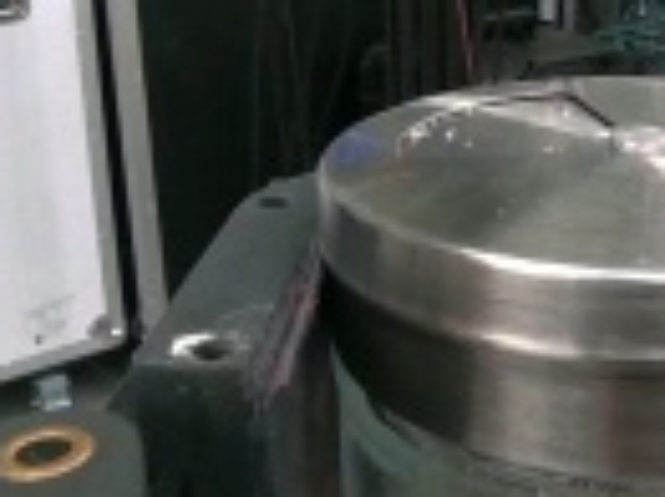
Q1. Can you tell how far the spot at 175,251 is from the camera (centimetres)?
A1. Around 198.9 cm.

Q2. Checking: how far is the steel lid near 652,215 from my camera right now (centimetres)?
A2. Around 7.6 cm.

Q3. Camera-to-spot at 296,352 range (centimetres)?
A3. Around 7.8 cm.

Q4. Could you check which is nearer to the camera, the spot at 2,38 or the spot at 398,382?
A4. The spot at 398,382.

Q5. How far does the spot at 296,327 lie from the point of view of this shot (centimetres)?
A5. Around 8.1 cm.

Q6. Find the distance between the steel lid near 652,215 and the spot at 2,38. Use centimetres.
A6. Around 177.8 cm.

